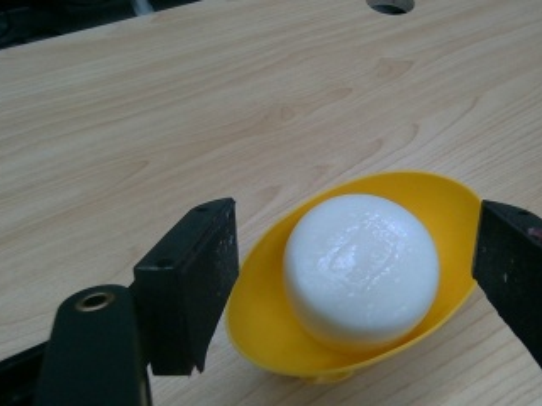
> Determine the physical width of the slick white ball at pixel column 361, row 268.
6.1cm
> How far off is the slick white ball at pixel column 361, row 268 from whoever took this picture?
14.4cm
